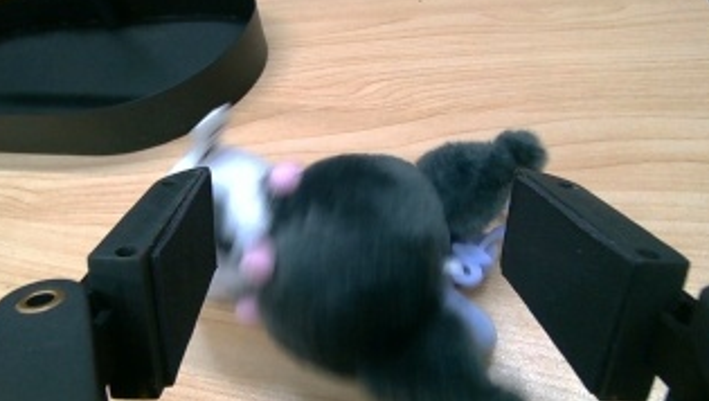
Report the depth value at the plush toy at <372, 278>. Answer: ~4.4 in.
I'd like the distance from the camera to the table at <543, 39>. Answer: ~10.7 in.
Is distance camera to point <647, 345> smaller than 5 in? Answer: Yes.
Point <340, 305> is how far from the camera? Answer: ~4.5 in.
